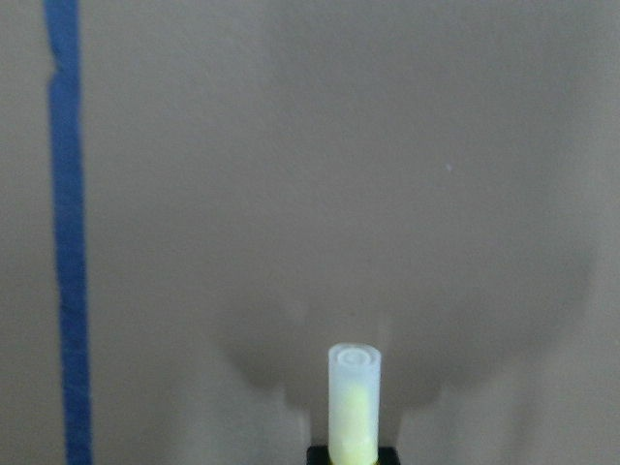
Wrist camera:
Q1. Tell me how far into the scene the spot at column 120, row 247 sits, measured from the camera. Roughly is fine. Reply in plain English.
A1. I'd estimate 15 centimeters.

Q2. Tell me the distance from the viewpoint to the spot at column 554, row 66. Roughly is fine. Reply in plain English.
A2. Depth: 13 centimeters.

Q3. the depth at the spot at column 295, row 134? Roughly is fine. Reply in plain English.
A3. I'd say 14 centimeters.

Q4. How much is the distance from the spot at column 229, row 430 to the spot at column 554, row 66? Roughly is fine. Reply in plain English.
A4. Best guess: 16 centimeters.

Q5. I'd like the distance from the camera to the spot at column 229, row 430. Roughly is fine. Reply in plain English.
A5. About 16 centimeters from the camera.

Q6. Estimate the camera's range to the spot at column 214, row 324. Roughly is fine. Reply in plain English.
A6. Depth: 15 centimeters.

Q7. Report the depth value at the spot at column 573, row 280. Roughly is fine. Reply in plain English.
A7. Its depth is about 15 centimeters.

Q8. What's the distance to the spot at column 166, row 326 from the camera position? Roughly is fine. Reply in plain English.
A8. Looks like 15 centimeters.

